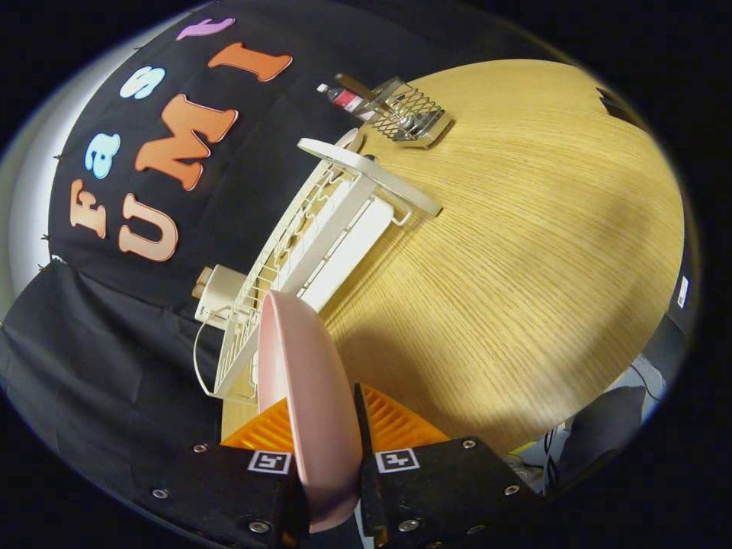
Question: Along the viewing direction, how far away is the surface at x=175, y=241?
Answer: 0.729 m

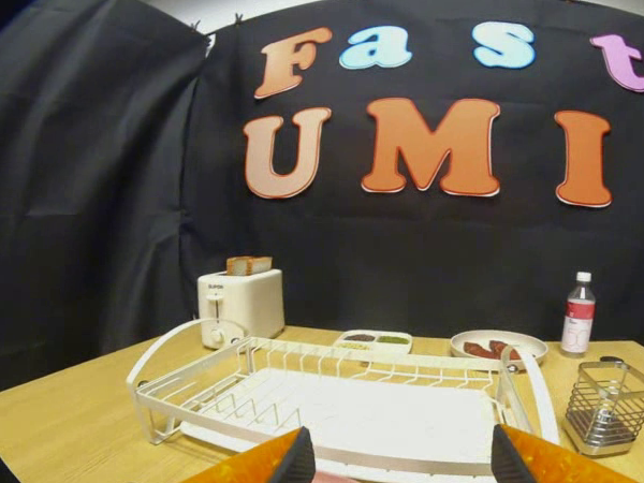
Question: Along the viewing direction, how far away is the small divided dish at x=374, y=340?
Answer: 0.699 m

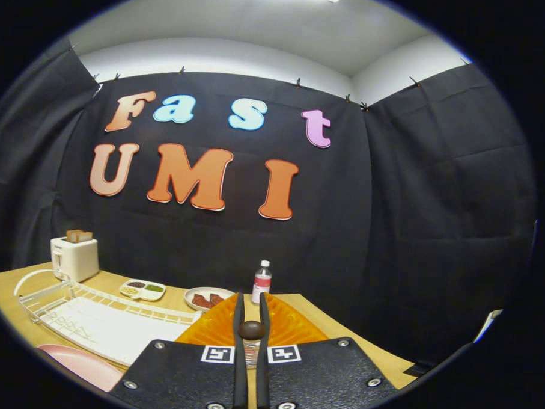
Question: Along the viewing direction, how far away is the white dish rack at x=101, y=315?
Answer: 0.260 m

